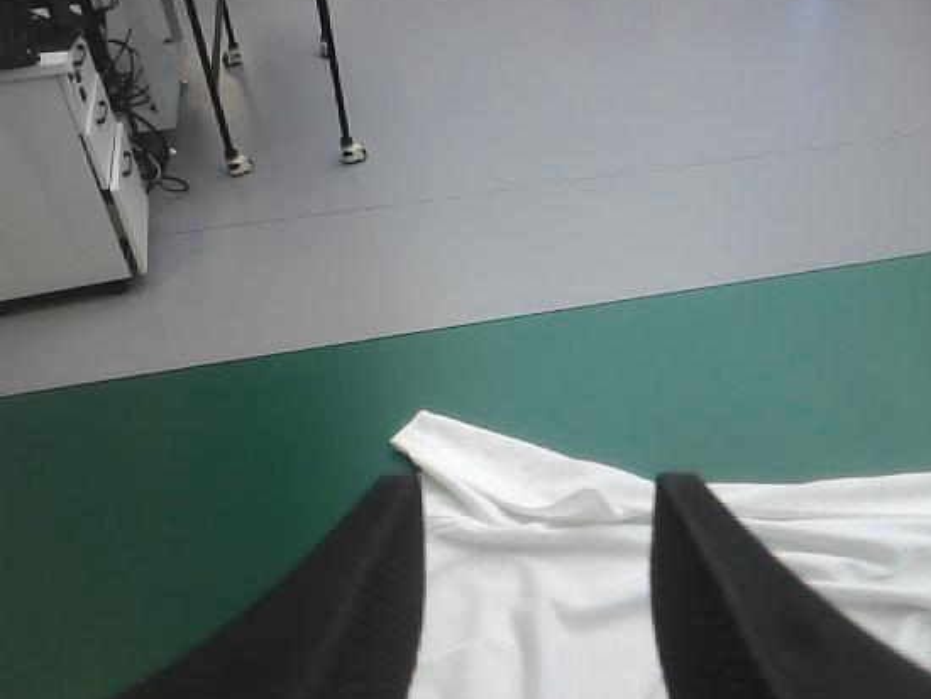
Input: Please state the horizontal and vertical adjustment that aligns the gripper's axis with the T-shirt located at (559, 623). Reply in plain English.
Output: 1.6 cm right and 28.4 cm down in the gripper's own frame.
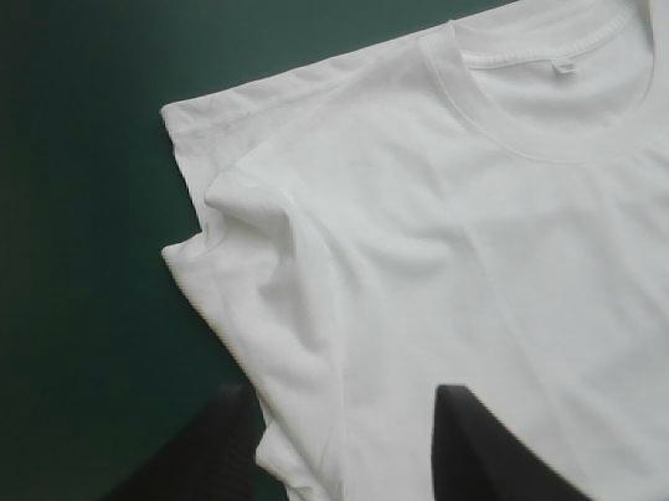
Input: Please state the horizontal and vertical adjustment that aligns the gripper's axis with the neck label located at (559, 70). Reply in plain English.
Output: 14.5 cm right and 4.9 cm up in the gripper's own frame.
